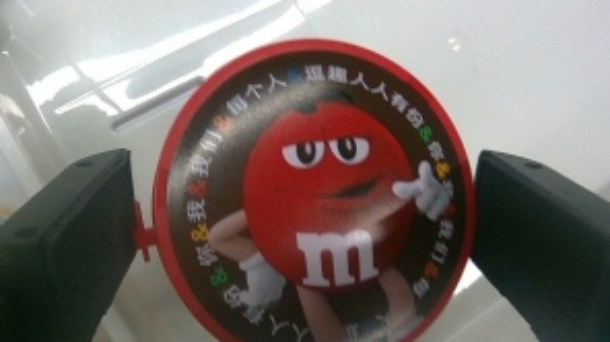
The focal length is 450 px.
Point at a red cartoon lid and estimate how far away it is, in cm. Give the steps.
Position in the image: (316, 204)
Opposite edges: (169, 134), (458, 279)
Span in pixels = sqrt((458 - 169)^2 + (279 - 134)^2) = 323 px
Real span: about 5.8 cm
Depth = focal length * real span / span in pixels = 450 * 5.8 / 323 = 8.1 cm
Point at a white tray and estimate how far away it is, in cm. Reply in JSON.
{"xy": [549, 33], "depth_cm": 19.3}
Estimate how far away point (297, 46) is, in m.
0.079
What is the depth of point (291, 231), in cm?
7.6
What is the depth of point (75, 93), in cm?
15.0
